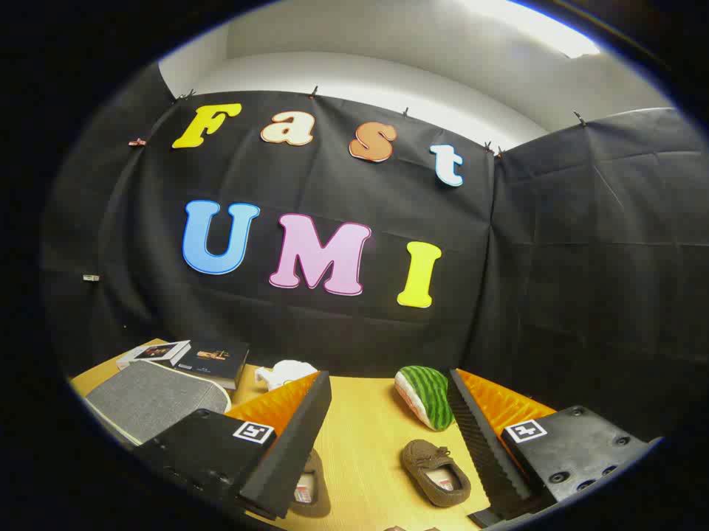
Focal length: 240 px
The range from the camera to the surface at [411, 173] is 40 inches.
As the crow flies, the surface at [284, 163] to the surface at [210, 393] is 37 inches.
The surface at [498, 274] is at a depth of 39 inches.
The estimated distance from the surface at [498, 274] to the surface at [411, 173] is 27 inches.
